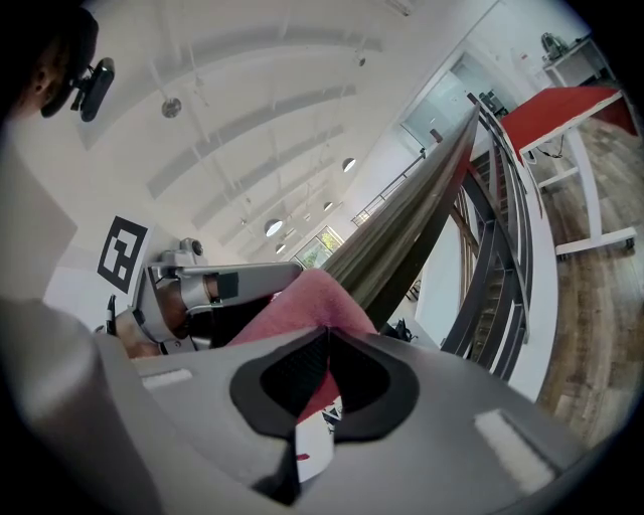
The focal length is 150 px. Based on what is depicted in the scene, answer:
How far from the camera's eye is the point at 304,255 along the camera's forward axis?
6285 mm

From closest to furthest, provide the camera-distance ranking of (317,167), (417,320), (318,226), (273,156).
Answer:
(417,320) < (273,156) < (317,167) < (318,226)

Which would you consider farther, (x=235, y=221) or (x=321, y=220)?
(x=321, y=220)

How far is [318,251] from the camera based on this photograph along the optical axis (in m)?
6.43

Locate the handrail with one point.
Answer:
[414,221]

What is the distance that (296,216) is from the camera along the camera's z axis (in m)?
5.69

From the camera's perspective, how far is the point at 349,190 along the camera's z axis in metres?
6.01

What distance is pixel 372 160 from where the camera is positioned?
4.28 meters

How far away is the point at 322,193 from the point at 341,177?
100.0 centimetres

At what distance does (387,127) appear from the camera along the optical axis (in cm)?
315.2

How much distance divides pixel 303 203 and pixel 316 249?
198.5cm

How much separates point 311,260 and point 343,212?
2.53 metres

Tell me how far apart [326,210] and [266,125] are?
158.70 inches

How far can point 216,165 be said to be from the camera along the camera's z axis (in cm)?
212.6

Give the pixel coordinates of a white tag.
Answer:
[318,449]

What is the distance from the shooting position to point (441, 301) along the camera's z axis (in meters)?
1.74

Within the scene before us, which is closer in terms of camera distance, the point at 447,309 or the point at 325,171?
the point at 447,309

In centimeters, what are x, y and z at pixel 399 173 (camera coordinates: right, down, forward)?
(216.6, -242.5, 396.6)

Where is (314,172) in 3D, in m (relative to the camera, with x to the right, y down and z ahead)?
(-0.417, -2.657, 4.544)
